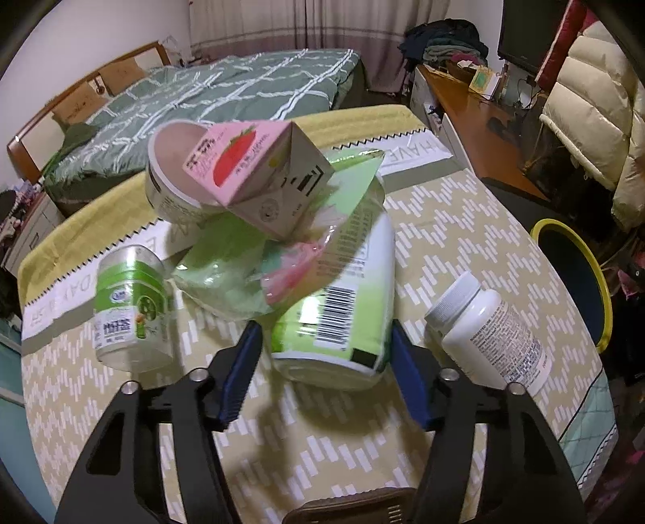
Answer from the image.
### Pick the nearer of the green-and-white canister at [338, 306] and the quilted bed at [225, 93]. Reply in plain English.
That would be the green-and-white canister.

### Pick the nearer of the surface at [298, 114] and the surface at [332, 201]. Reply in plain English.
That would be the surface at [332, 201].

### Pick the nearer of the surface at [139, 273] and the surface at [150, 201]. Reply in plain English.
That would be the surface at [139, 273].

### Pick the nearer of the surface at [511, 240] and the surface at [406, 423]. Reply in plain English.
That would be the surface at [406, 423].

